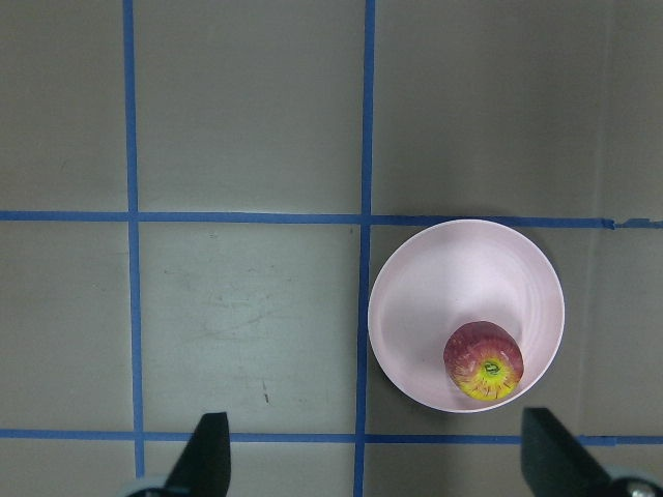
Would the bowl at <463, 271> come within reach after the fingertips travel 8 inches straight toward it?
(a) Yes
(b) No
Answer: (b)
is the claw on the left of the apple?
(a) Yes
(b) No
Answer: (a)
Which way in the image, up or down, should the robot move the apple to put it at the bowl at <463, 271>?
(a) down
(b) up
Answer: (b)
